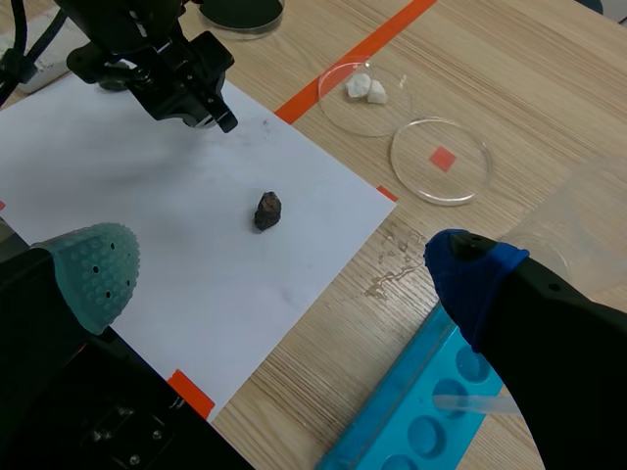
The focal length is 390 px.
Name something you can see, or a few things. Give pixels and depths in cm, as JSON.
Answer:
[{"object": "blue rack", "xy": [411, 401], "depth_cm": 23.7}]

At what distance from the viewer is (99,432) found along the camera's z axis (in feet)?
0.75

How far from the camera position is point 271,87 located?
358 mm

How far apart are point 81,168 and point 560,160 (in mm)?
421

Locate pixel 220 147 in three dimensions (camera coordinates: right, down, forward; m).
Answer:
(-0.084, -0.073, 0.325)

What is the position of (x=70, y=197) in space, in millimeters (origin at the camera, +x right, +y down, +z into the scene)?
(-192, -27, 291)

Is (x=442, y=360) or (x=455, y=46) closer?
(x=442, y=360)

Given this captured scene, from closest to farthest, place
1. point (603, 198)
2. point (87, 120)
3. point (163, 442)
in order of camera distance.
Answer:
point (163, 442), point (603, 198), point (87, 120)

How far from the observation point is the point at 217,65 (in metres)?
0.24

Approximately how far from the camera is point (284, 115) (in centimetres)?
34.6

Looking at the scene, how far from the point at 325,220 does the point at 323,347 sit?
98mm

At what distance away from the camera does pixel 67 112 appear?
0.32 m

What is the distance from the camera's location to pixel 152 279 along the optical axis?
10.71 inches

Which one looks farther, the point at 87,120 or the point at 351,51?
the point at 351,51

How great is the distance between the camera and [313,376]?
25.6 cm

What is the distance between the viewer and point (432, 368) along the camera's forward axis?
0.25 meters

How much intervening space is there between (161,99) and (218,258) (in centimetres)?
11.5

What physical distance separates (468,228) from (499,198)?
4.5cm
